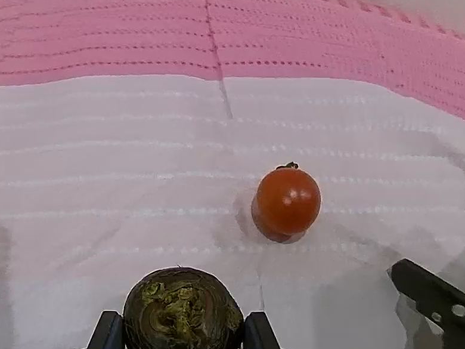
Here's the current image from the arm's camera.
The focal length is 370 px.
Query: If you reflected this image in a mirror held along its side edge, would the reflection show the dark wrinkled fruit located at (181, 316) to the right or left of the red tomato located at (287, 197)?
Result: right
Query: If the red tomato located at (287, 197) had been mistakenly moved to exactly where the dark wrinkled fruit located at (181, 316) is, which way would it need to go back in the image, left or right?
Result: right
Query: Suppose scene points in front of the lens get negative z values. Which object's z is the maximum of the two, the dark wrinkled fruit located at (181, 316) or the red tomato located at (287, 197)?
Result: the dark wrinkled fruit
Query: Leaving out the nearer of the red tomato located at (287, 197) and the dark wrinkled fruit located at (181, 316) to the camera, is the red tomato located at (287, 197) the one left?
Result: yes
